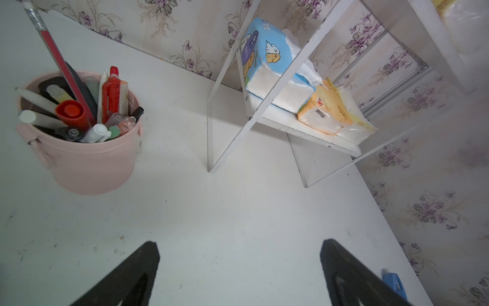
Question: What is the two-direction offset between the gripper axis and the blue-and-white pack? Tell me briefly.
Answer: Roughly 3.8 centimeters right and 9.7 centimeters up.

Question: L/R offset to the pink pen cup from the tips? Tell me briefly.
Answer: Probably 16.3 centimeters left.

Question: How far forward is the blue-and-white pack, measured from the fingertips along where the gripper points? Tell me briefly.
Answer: Roughly 20.7 centimeters ahead of the tips.

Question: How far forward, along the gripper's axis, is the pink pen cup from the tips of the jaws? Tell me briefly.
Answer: Approx. 9.5 centimeters.

